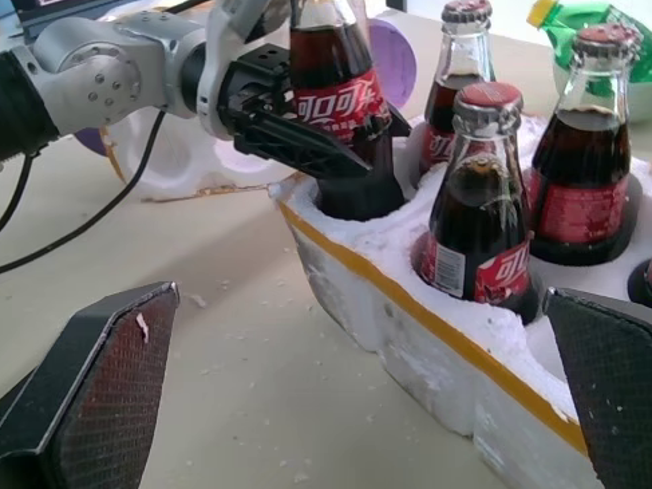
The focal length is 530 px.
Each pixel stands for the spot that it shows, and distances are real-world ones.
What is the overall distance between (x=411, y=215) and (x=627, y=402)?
230 millimetres

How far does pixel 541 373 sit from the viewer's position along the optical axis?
0.220 metres

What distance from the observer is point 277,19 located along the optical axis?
0.306 m

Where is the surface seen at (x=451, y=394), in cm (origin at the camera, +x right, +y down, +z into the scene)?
(6.4, 7.7, 27.3)

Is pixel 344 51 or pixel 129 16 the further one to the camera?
pixel 129 16

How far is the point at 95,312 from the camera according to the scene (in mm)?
76

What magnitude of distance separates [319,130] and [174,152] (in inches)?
9.76

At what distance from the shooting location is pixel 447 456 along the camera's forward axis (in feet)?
0.982

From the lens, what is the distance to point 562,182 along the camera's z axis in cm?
27.6

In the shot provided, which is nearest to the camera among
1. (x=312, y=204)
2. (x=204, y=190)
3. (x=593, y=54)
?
(x=593, y=54)

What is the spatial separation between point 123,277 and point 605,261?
369 millimetres

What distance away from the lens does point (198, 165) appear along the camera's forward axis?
1.662 ft

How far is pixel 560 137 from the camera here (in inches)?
10.73

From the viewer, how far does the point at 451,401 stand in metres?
0.277

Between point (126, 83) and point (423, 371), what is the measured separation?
0.831 ft

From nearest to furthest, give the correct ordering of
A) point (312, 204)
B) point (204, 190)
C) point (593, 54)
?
point (593, 54) → point (312, 204) → point (204, 190)

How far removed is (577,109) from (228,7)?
188 millimetres

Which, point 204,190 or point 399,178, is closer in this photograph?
point 399,178

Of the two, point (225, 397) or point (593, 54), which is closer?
point (593, 54)

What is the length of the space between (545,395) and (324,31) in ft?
0.654

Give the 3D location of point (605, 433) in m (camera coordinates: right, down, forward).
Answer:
(0.043, 0.029, 0.083)

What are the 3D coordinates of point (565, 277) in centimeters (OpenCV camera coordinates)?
(12.6, 1.8, 28.7)

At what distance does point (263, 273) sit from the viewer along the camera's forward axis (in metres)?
0.444
